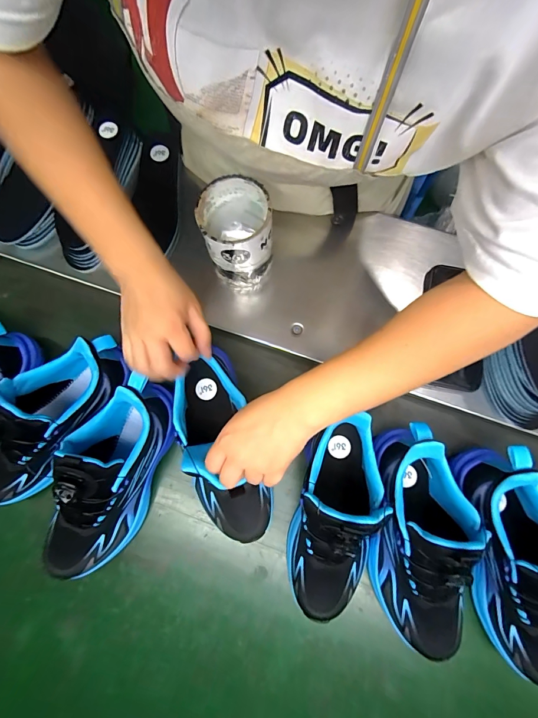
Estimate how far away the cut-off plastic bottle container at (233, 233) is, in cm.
43.1
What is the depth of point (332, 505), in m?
0.326
